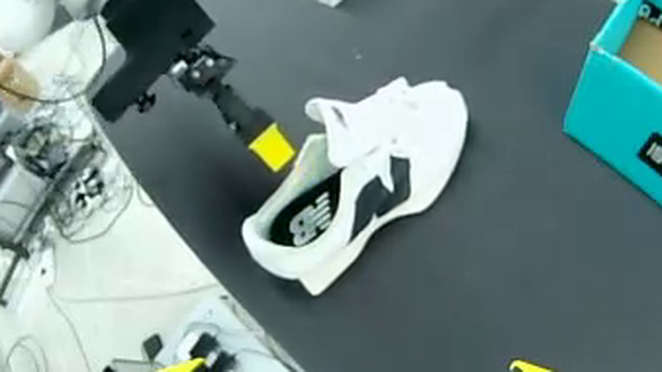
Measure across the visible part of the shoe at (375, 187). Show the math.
Actual size: about 14.4 cm
Opposite edges: (301, 148), (419, 211)
Size in pixels = sqrt((419 - 301)^2 + (211 - 148)^2) = 134 px
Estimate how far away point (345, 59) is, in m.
0.561
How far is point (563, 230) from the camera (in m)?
0.425
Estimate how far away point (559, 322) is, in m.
0.396
